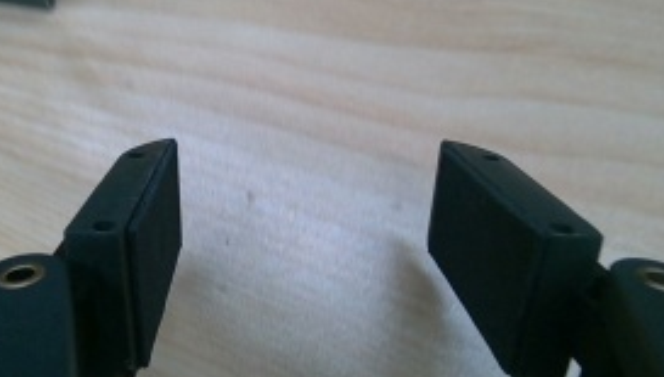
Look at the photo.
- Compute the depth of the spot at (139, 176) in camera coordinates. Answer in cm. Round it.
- Approx. 8 centimetres
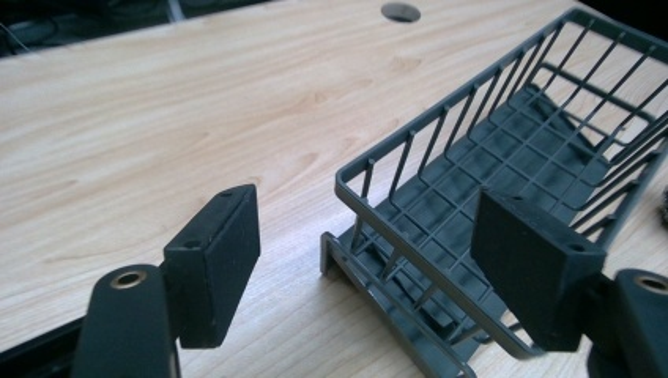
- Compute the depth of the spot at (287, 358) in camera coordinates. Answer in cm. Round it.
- Approx. 19 centimetres
